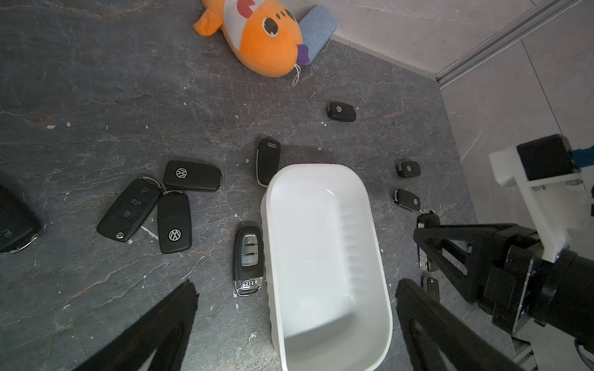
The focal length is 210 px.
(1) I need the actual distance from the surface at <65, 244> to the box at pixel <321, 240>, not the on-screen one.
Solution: I'd say 30.5cm.
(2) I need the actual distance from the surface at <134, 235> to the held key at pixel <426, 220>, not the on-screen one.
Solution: I'd say 34.6cm.
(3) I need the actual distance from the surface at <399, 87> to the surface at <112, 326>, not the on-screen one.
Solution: I'd say 69.9cm.
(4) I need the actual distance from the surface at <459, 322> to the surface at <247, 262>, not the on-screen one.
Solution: I'd say 23.7cm.
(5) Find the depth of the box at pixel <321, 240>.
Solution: The box at pixel <321, 240> sits about 33.5cm away.
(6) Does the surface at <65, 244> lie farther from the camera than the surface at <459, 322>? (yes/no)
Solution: Yes
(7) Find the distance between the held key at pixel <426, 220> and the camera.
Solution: Close to 25.3cm.
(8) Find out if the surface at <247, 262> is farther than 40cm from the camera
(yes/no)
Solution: No
